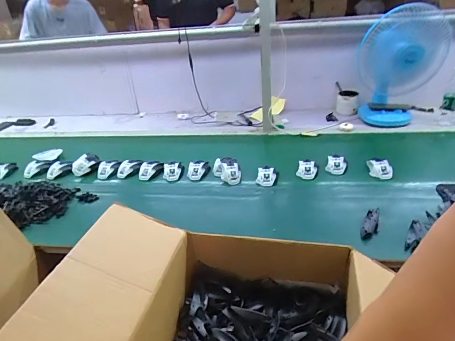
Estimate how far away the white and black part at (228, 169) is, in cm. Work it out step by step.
Edge pixels: (212, 171), (241, 171)
Physical size ≈ 10.0 cm
Size in pixels = 241 - 212 = 29 px
Focal length ≈ 330 px
Depth = focal length · physical size / size in pixels = 330 · 10.0 / 29 = 113.8 cm
